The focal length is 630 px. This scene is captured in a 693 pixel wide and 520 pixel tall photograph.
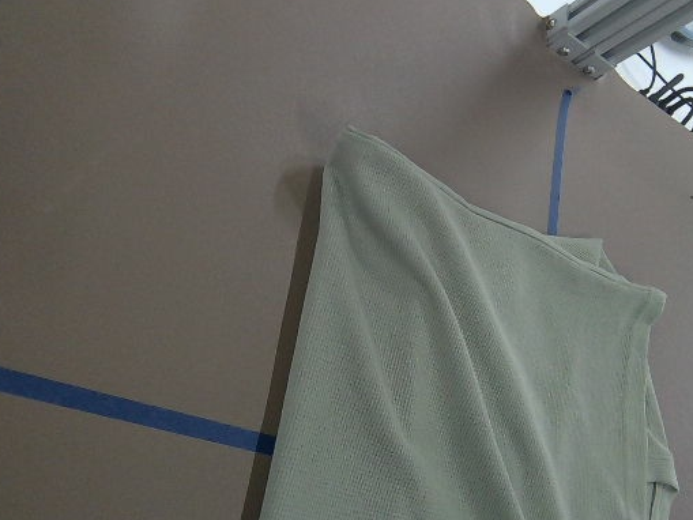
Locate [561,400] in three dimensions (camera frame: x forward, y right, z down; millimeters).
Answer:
(451, 156, 102)

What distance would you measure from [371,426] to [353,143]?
0.583 ft

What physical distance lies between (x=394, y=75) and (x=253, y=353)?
0.22 m

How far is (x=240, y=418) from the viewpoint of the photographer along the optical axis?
32.9 cm

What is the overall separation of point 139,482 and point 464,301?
0.23 m

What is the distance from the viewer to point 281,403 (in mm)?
343

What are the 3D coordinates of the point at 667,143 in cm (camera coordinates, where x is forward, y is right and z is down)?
(61.4, 31.7, -11.5)

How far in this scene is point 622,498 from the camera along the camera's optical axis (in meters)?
0.45

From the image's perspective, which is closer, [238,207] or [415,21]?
[238,207]

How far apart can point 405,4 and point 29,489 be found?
1.275 ft

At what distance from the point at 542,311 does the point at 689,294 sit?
204 mm

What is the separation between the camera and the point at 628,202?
0.56m

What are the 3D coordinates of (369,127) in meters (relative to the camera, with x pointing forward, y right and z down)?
(0.423, 0.016, -0.088)

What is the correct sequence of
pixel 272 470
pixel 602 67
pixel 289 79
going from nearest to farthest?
1. pixel 272 470
2. pixel 289 79
3. pixel 602 67

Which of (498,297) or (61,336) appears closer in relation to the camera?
(61,336)

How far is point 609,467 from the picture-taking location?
455 millimetres

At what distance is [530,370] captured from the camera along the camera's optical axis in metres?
0.44

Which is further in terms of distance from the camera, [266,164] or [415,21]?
[415,21]

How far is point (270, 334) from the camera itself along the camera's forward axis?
349mm

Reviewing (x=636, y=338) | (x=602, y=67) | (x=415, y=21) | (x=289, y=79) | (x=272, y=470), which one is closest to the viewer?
(x=272, y=470)

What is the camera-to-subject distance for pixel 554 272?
1.575ft

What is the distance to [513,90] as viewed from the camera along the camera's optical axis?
0.51m

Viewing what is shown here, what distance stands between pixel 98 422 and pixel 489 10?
424 millimetres
